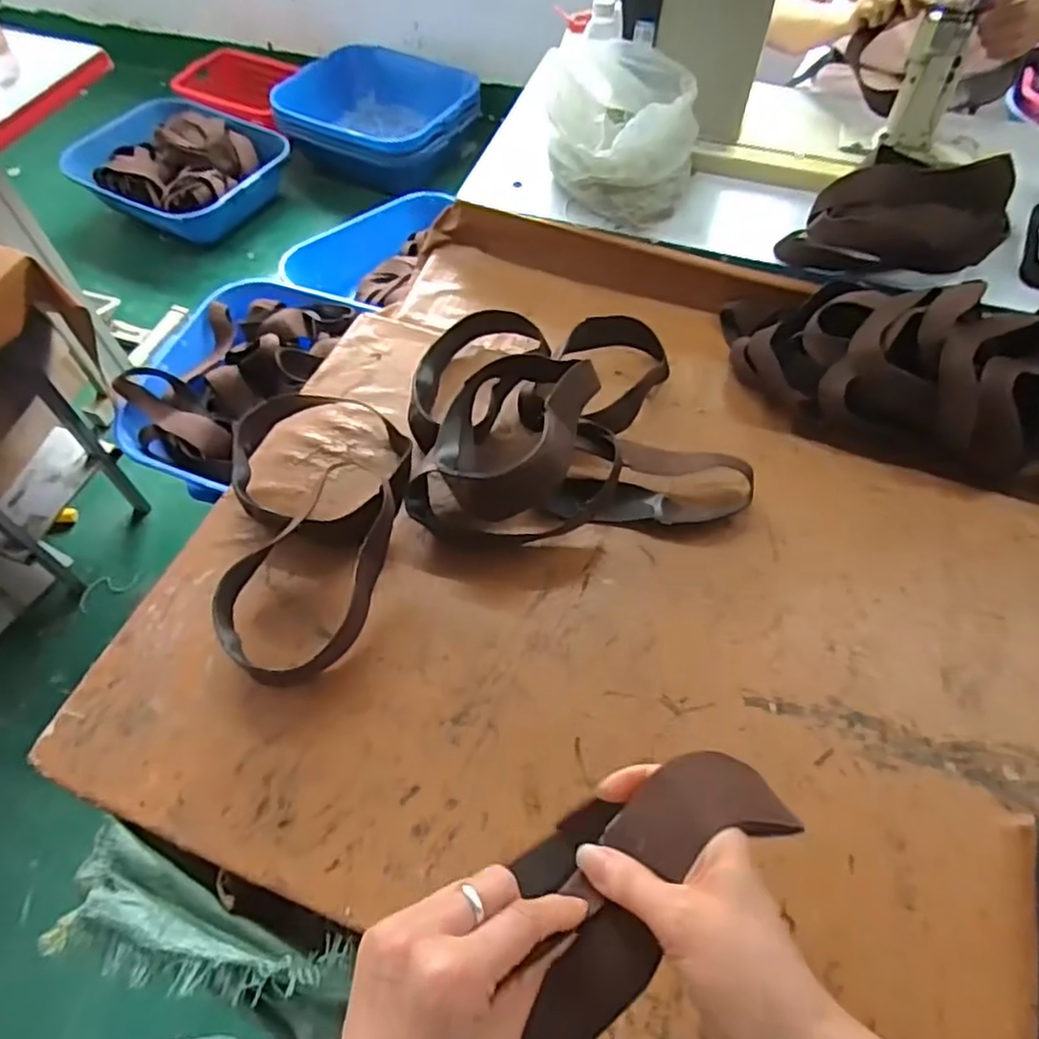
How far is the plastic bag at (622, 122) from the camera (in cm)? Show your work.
Edge pixels: (622, 39), (622, 225)
True span ≈ 27.5 cm
Apparent span = 225 - 39 = 186 px
Focal length ≈ 680 px
Distance = focal length * true span / apparent span = 680 * 27.5 / 186 = 100.5 cm
